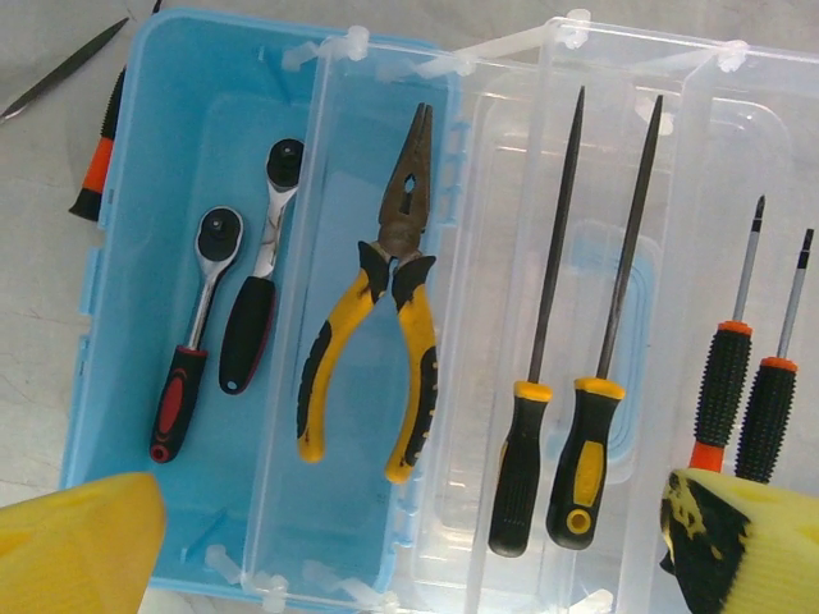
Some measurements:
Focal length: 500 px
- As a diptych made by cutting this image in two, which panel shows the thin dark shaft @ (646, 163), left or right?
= right
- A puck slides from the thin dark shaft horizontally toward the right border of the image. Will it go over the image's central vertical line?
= no
